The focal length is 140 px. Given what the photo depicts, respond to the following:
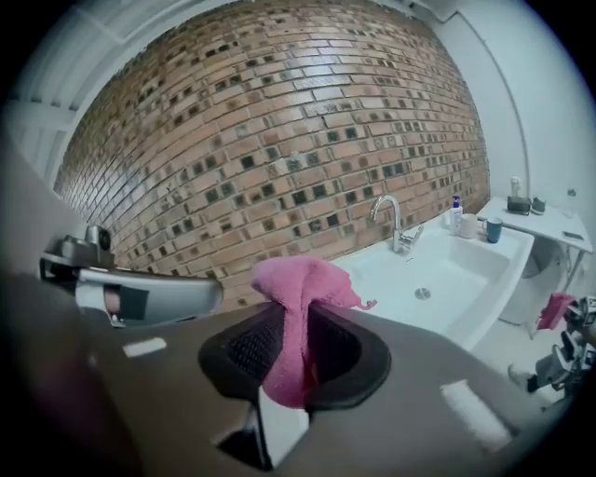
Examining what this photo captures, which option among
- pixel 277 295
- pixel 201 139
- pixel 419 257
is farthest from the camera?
pixel 419 257

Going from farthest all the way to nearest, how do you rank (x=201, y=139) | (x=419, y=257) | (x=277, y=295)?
(x=419, y=257), (x=201, y=139), (x=277, y=295)

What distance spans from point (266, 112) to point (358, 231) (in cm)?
57.5

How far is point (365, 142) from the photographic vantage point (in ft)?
1.49

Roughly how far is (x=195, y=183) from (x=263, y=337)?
577 millimetres

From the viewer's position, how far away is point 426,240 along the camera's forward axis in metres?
0.52

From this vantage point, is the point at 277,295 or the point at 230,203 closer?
the point at 277,295

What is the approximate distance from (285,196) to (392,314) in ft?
1.82

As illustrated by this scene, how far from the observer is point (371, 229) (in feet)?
1.84

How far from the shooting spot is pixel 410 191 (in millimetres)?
528

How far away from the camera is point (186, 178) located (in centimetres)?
42.6

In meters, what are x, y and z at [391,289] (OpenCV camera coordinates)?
(0.338, 0.196, 0.441)

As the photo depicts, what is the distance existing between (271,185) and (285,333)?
0.46 meters

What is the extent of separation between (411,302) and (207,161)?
0.89m

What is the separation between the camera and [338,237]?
55.3 centimetres

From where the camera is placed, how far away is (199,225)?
483mm

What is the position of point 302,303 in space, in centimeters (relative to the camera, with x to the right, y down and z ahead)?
(0.2, 5.0, 9.8)

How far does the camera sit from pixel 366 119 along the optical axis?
427 millimetres

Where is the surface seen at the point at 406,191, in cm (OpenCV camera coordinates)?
(48.4, -19.9, 52.7)

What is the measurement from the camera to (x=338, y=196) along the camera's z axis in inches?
19.91

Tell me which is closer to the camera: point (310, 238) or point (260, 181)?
point (260, 181)

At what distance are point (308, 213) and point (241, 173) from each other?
0.921 ft
